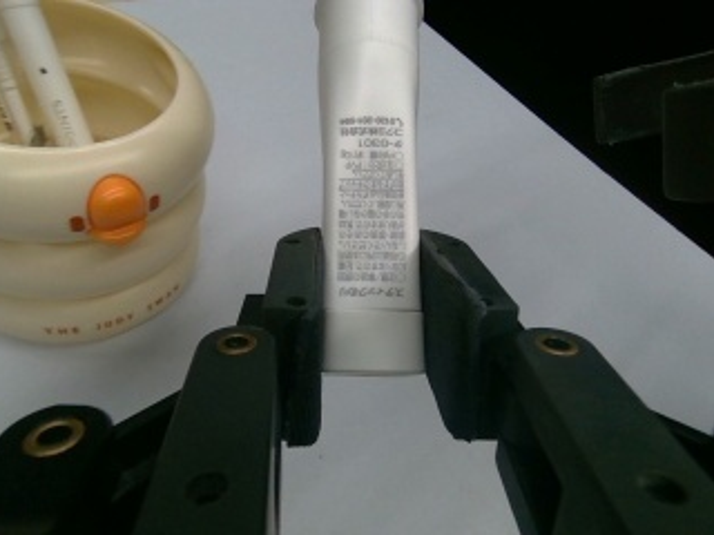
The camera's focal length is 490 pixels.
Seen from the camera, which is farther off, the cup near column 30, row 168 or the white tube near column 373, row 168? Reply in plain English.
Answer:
Seen from the camera, of the cup near column 30, row 168 and the white tube near column 373, row 168 the further one is the cup.
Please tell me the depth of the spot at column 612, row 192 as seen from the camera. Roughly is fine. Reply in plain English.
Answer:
The spot at column 612, row 192 is at a depth of 41 centimeters.
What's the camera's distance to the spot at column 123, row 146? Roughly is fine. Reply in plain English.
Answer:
The estimated depth of the spot at column 123, row 146 from the camera is 13 centimeters.
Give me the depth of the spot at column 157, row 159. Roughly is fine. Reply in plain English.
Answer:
From the look of it, the spot at column 157, row 159 is 14 centimeters from the camera.
